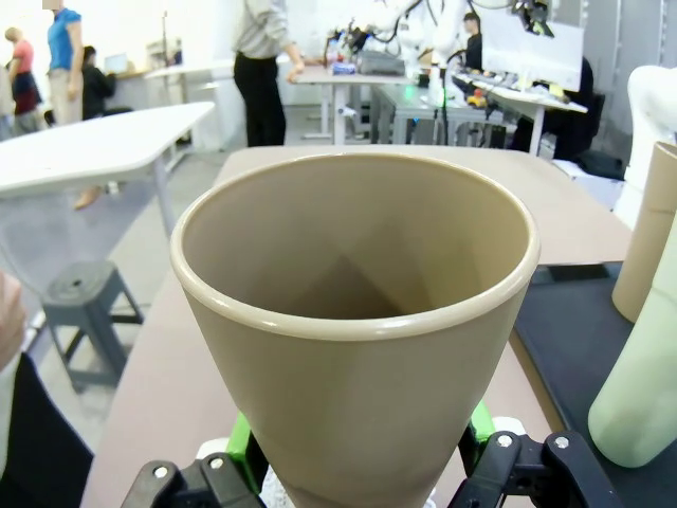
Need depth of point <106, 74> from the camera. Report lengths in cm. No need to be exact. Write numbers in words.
three hundred two centimetres
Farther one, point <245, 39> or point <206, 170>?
point <206, 170>
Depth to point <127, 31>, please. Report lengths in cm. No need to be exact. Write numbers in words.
three hundred nine centimetres
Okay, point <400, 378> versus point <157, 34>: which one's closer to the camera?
point <400, 378>
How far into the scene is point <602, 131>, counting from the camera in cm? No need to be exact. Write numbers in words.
three hundred six centimetres
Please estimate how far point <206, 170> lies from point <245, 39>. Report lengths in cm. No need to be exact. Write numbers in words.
one hundred thirty-four centimetres
